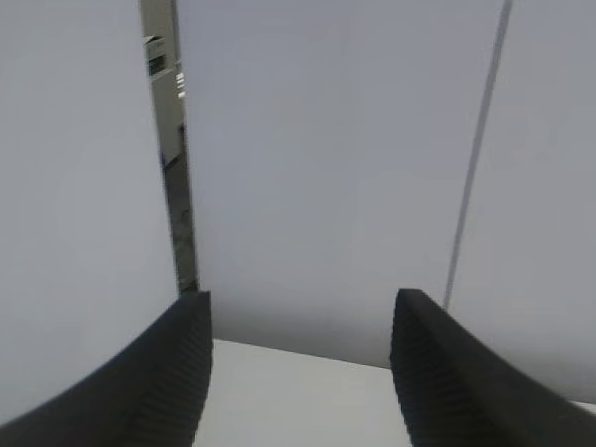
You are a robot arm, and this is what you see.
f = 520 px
- Is the spot at pixel (449, 248) in front of the spot at pixel (422, 44), as seen from the camera? (Y/N)
- N.
- Is the spot at pixel (65, 23) in front of the spot at pixel (329, 97), as seen from the camera? (Y/N)
- Y.
- Is the spot at pixel (276, 319) in front of the spot at pixel (99, 258), as seen from the camera? (Y/N)
- N.
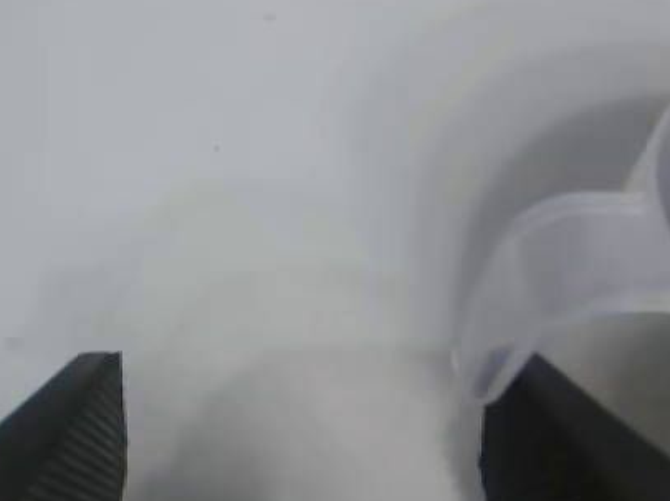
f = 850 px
- Is the spot at pixel (368, 419) in front of the spot at pixel (209, 195), as seen from the camera? (Y/N)
- Y.
- Is the spot at pixel (108, 359) in front of the spot at pixel (45, 275), as seen from the camera? (Y/N)
- Y.
